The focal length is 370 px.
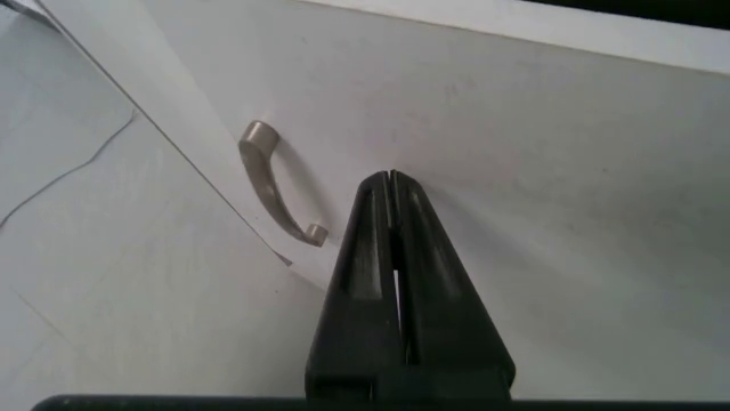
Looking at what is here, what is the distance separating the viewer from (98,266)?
1.025 meters

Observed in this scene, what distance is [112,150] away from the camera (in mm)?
1191

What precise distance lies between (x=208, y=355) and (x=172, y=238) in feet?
1.114

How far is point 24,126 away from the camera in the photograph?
51.15 inches

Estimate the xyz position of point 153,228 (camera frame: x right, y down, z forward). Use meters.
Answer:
(-0.590, 0.072, 1.046)

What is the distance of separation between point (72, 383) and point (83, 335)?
0.111 meters

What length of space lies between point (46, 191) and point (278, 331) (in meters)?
0.911

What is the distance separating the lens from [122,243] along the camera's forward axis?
104.0cm

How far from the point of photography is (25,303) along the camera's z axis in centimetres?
101.5

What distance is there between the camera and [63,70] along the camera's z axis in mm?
1392

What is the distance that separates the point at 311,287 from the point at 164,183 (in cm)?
56.8

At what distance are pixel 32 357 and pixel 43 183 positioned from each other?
542 millimetres

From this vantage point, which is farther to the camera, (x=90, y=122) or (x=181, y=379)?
(x=90, y=122)

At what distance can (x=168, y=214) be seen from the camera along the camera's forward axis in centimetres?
105.8

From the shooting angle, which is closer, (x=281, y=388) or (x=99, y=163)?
(x=281, y=388)

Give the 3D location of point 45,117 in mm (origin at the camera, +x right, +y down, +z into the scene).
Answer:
(-1118, -303, 1303)

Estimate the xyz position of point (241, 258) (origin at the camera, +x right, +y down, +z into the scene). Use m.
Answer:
(-0.317, 0.144, 0.971)

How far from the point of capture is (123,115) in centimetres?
124.5

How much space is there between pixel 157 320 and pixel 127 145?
1.949 feet

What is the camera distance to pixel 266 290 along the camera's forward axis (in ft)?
3.044

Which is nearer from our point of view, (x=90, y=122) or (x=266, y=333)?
(x=266, y=333)
